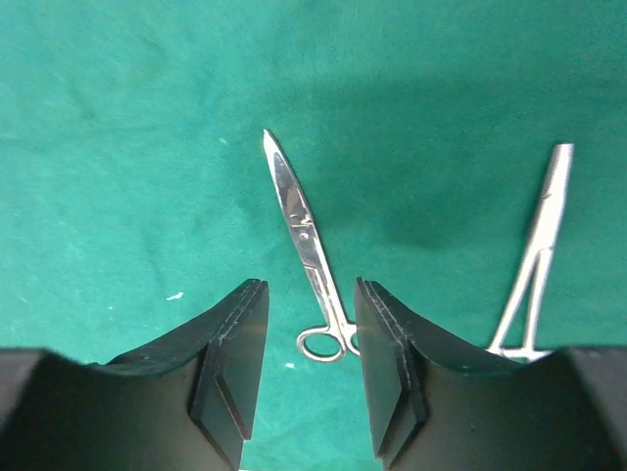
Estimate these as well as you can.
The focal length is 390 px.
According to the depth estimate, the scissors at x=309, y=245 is 0.171 metres from the camera.
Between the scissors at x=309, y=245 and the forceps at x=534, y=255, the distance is 0.094 metres.
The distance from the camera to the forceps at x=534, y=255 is 0.157 metres.
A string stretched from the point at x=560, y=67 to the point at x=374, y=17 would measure 0.060 metres.
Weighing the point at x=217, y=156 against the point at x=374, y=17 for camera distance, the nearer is the point at x=374, y=17.
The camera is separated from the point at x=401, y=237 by 0.163 metres.
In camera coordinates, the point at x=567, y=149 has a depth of 0.132 metres.
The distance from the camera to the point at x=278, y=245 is 0.173 metres.
